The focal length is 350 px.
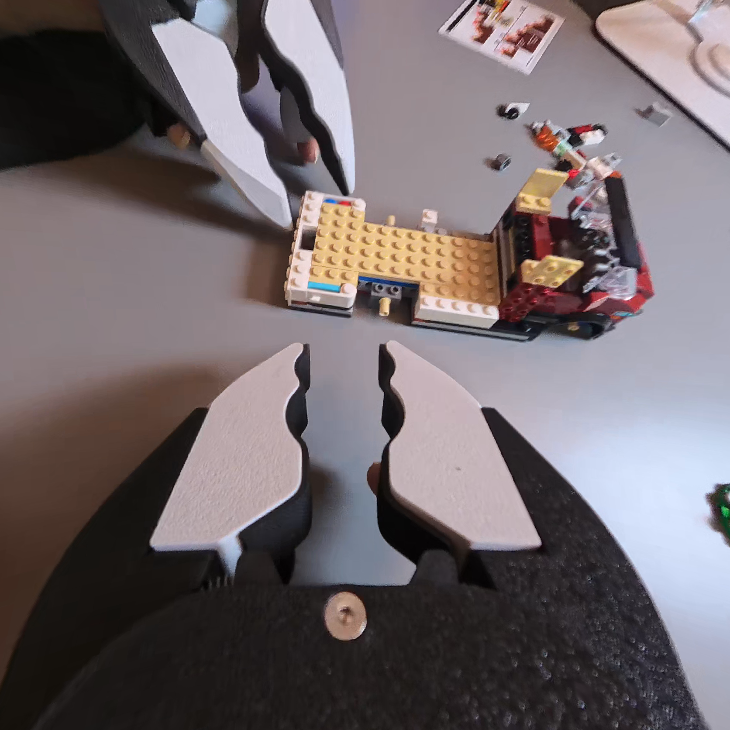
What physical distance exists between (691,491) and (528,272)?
0.454 feet

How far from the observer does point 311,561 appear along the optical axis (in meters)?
0.14

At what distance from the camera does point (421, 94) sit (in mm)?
268

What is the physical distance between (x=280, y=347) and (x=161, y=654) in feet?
0.47

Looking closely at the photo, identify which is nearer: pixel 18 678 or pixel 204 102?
pixel 18 678

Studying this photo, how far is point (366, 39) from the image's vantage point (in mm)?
283

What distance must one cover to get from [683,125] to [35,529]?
1.606ft

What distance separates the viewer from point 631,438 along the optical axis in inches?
7.45

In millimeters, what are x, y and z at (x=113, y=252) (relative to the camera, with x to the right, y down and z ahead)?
(-138, -61, 184)

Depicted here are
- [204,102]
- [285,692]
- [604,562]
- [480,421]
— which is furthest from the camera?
[204,102]

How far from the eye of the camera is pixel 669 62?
321 millimetres

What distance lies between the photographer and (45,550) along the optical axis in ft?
0.43

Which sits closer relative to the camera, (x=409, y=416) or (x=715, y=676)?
(x=409, y=416)

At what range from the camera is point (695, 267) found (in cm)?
24.1

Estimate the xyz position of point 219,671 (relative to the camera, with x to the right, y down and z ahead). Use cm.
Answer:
(-1.9, 3.9, 4.3)

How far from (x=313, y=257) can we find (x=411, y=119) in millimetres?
155

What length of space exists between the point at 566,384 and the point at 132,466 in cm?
21.7

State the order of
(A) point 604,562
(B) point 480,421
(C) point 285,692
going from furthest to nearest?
(B) point 480,421
(A) point 604,562
(C) point 285,692

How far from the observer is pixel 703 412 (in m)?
0.20

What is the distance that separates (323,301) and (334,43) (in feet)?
0.41

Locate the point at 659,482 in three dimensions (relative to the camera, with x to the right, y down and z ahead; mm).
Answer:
(144, 58, 182)

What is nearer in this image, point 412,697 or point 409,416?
point 412,697

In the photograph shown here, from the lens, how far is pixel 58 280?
0.567 ft
